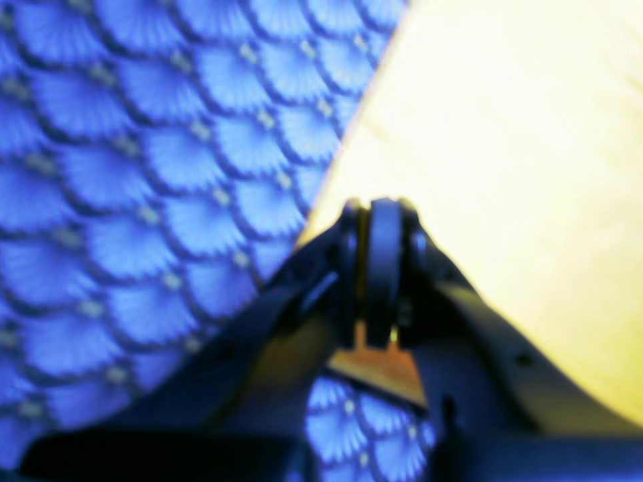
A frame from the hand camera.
The difference in camera distance, the surface at (374, 375) minus the surface at (391, 313), is 3.0 inches.
The surface at (383, 384) sits 7.0 inches from the camera.
From the surface at (34, 120) to the surface at (64, 252) it is 1.9 inches.
Relative to the camera, the surface at (121, 336) sits at a depth of 6.0 inches.
The surface at (64, 252) sits 5.9 inches from the camera.
The distance from the camera to the surface at (110, 21) is 6.1 inches.
